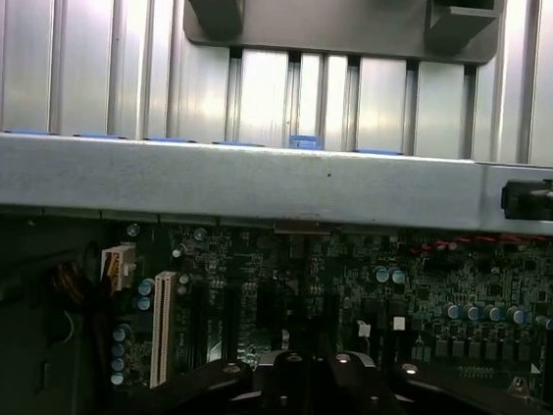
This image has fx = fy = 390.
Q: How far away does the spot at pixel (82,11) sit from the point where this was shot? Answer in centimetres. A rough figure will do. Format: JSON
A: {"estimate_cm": 26}
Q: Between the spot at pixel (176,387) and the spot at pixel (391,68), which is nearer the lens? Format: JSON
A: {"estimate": "spot at pixel (176,387)"}
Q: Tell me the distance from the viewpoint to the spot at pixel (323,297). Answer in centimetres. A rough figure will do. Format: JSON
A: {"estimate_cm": 24}
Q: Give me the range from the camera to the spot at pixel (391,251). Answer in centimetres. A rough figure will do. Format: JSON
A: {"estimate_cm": 24}
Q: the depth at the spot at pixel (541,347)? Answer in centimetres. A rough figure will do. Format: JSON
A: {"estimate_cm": 24}
